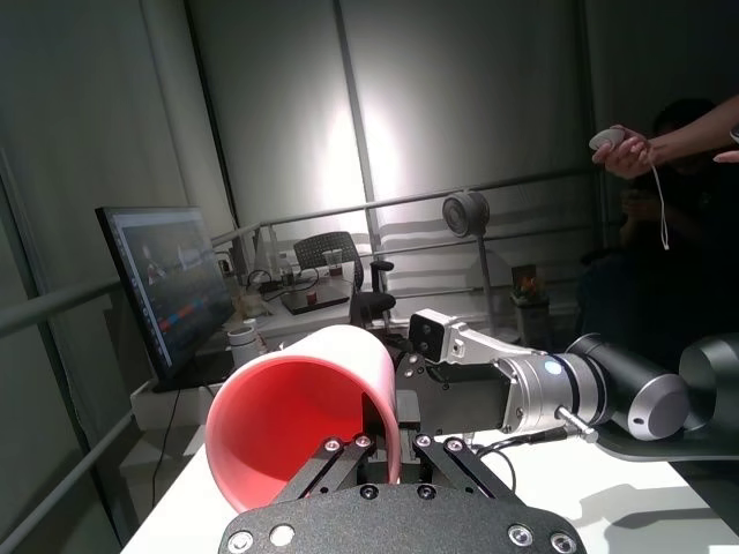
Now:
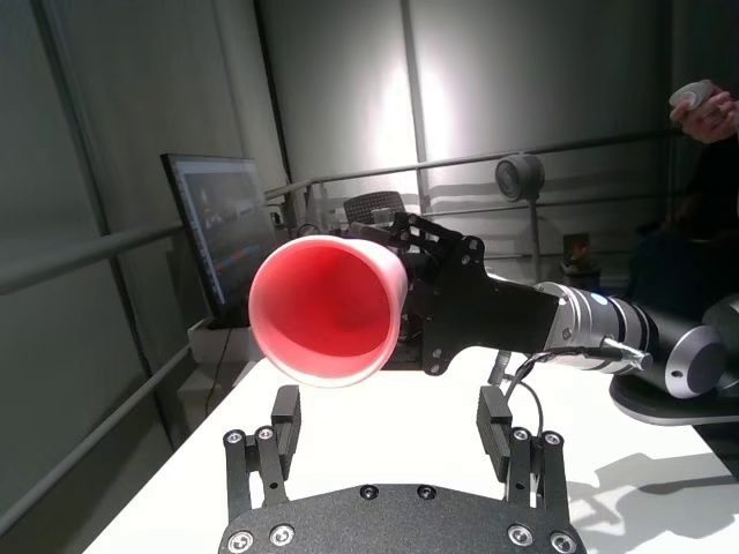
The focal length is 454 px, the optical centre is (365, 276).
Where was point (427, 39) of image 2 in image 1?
[370, 84]
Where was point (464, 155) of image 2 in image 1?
[411, 193]
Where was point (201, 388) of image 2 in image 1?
[147, 461]
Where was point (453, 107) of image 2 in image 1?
[397, 148]
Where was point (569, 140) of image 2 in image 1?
[509, 176]
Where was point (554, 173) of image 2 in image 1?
[498, 208]
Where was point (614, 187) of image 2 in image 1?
[554, 219]
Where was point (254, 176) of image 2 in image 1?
[200, 224]
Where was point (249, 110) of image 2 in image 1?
[193, 155]
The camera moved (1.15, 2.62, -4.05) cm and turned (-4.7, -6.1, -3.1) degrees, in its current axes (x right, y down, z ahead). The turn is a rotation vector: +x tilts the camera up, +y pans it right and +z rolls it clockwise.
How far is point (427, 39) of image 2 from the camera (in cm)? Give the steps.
In image 1: (370, 84)
Lens distortion: small
Without the rotation = (370, 84) rotated by (4.7, 6.1, 3.1) degrees = (432, 38)
Parallax in x = 432 − 427 = 5 px, too small to triangulate
Depth by eye ≈ 294.5 cm
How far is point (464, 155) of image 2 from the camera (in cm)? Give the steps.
In image 1: (411, 193)
Lens distortion: small
Without the rotation = (411, 193) rotated by (4.7, 6.1, 3.1) degrees = (468, 156)
Parallax in x = 468 − 464 = 4 px, too small to triangulate
Depth by eye ≈ 312.9 cm
